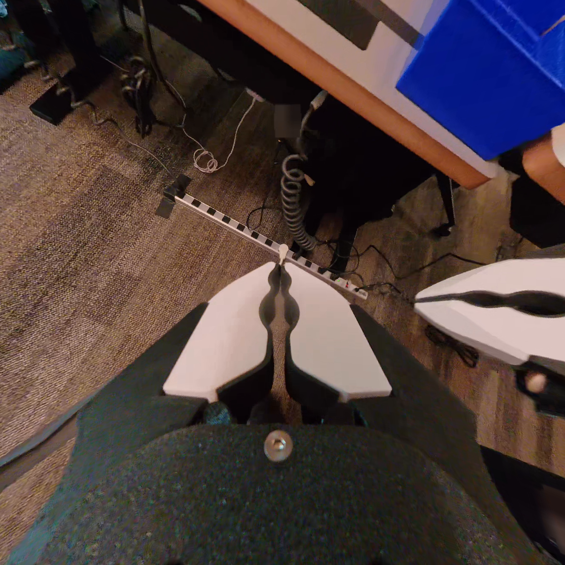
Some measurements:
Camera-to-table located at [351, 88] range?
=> 12.8 inches
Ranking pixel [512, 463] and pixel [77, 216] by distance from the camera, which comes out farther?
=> pixel [77, 216]
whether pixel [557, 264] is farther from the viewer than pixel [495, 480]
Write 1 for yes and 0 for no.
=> 0
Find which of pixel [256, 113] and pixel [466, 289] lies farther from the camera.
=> pixel [256, 113]
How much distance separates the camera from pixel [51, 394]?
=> 27.1 inches
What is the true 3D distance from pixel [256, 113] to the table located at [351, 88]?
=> 39.7 inches
